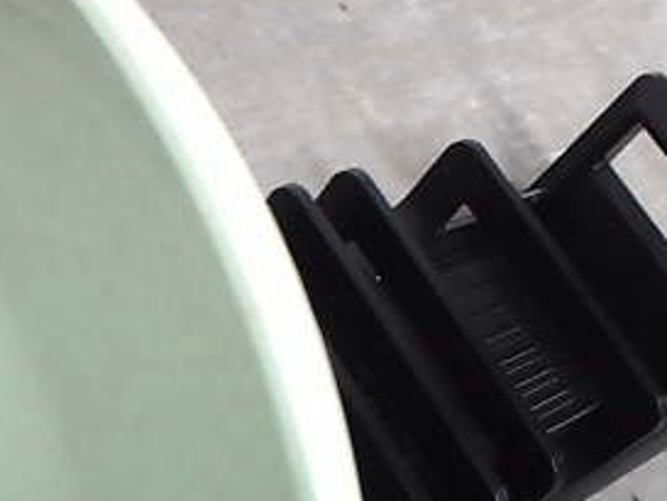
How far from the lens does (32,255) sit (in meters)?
0.161

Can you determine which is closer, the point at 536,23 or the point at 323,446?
the point at 323,446

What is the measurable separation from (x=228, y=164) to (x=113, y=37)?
0.66 inches

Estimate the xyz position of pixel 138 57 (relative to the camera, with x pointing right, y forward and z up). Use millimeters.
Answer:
(-19, 109, 18)

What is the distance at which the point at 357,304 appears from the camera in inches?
11.65

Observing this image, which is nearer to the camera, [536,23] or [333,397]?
[333,397]

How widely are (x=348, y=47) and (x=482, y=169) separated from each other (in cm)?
14.6

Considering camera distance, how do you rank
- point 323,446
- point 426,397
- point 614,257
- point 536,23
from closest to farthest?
point 323,446, point 426,397, point 614,257, point 536,23

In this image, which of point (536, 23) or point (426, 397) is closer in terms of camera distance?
point (426, 397)

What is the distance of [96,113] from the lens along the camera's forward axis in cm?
14.6

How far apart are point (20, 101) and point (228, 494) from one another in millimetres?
61

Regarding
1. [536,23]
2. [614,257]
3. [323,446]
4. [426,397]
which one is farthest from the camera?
[536,23]

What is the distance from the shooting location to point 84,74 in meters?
0.145

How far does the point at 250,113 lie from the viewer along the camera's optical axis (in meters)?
0.428

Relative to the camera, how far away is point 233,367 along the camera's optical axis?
13.6 centimetres

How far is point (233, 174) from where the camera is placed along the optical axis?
0.352 ft

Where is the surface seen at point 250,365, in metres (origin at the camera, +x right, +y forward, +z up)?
(-0.010, 0.133, -0.014)

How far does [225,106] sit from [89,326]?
27.6 centimetres

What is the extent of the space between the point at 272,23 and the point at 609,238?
16.2cm

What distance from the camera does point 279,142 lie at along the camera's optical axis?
425 mm

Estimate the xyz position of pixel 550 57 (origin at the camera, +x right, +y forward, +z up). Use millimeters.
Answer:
(104, 543, 92)

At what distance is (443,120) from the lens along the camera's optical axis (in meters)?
0.476

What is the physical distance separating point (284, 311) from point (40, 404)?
72mm
